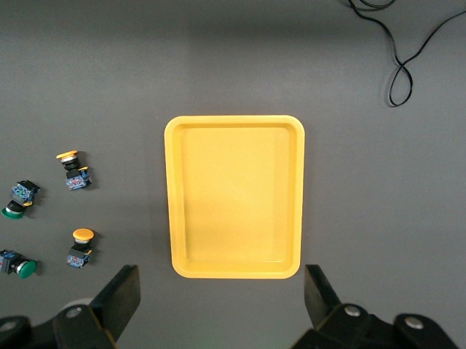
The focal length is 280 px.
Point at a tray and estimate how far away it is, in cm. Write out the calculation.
Pixel: (235, 167)
Edge pixels: (234, 115), (234, 278)
Size in the image = 278 - 115 = 163 px
Physical size ≈ 33.3 cm
Distance from the camera = focal length * physical size / size in the image = 280 * 33.3 / 163 = 57.2 cm
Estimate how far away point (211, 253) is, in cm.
61.0
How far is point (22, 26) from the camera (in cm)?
53.9
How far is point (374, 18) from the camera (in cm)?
51.1
